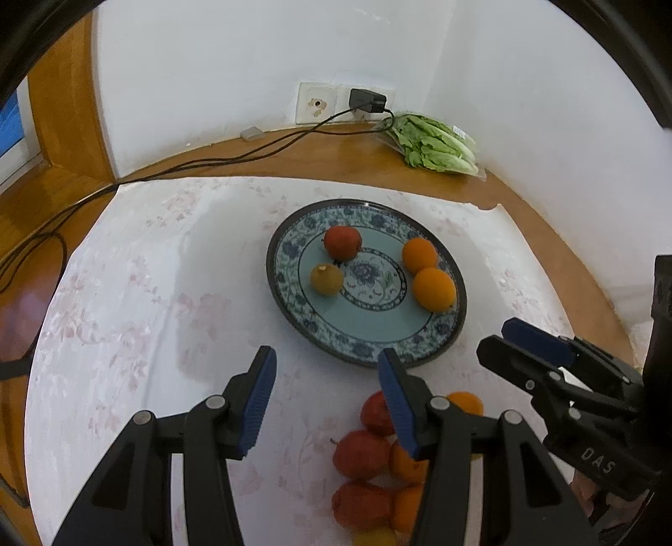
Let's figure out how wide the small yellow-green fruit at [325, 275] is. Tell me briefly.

Approximately 2.5 cm.

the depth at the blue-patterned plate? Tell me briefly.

Around 19.9 cm.

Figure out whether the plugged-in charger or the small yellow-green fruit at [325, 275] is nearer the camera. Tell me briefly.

The small yellow-green fruit is nearer the lens.

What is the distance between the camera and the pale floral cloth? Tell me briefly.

17.1 cm from the camera.

